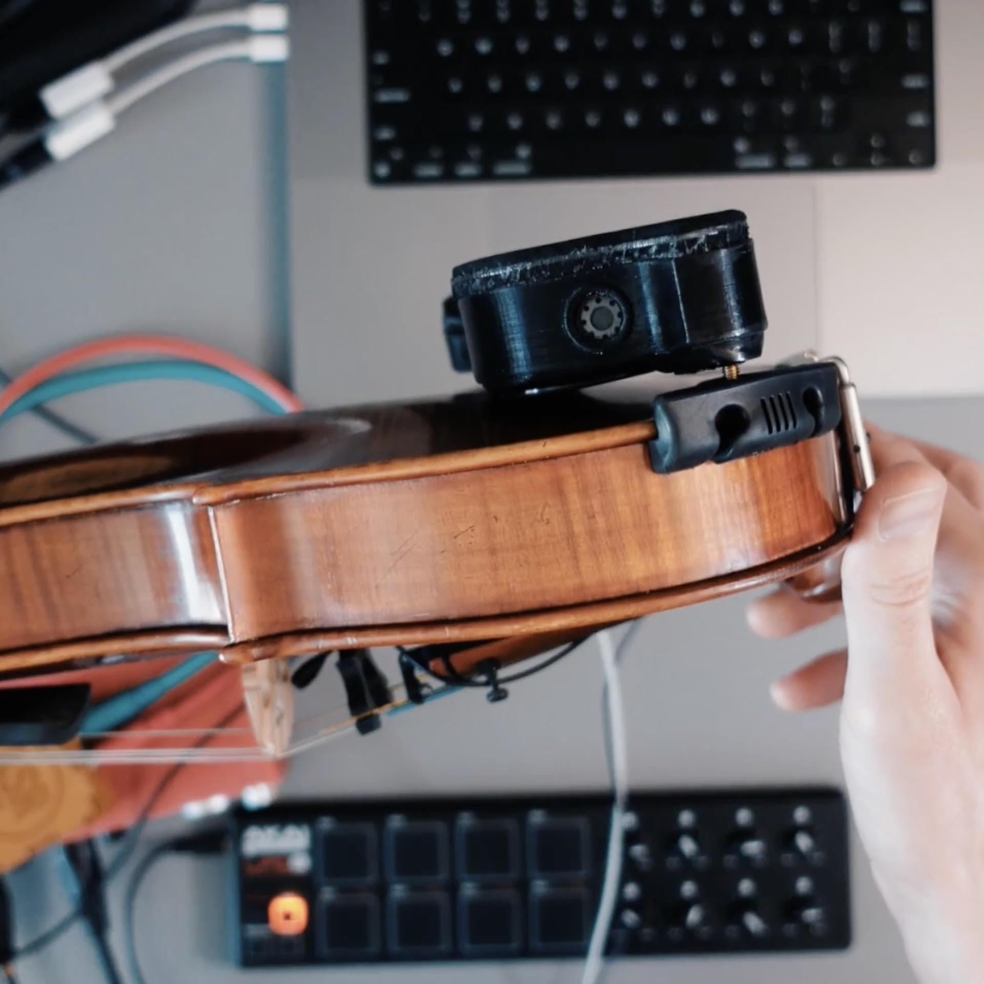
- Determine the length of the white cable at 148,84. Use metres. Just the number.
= 0.130
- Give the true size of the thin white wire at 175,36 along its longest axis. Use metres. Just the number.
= 0.076
